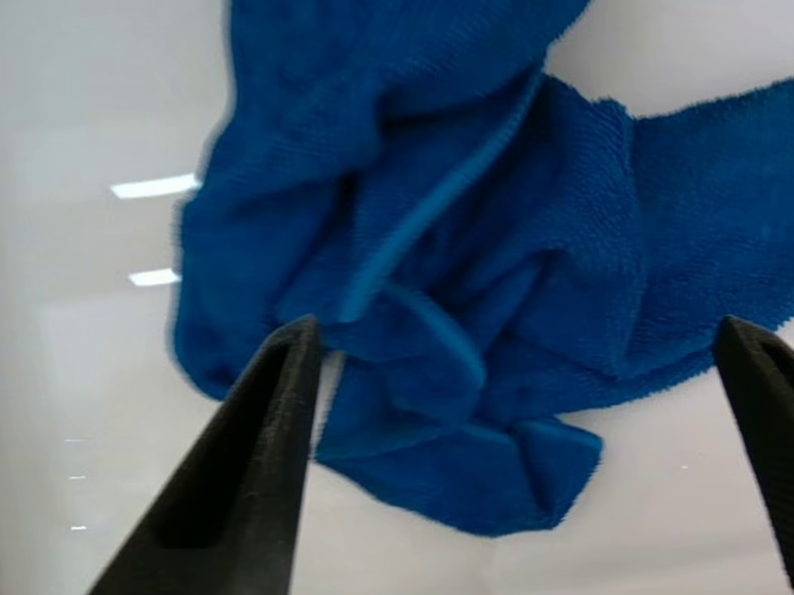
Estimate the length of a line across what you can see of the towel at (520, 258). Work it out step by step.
Real size ~ 14.0 cm
Opposite edges: (449, 524), (568, 85)
Size in the image = sqrt((568 - 449)**2 + (524 - 85)**2) = 455 px
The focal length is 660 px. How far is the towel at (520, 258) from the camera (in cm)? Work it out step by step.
Distance = focal length * real size / size in the image = 660 * 14.0 / 455 = 20.3 cm
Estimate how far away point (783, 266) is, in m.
0.210
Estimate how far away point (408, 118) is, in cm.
18.5
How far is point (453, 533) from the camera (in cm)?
22.7
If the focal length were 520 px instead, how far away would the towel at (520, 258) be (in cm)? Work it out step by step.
Distance = focal length * real size / size in the image = 520 * 14.0 / 455 = 16.0 cm
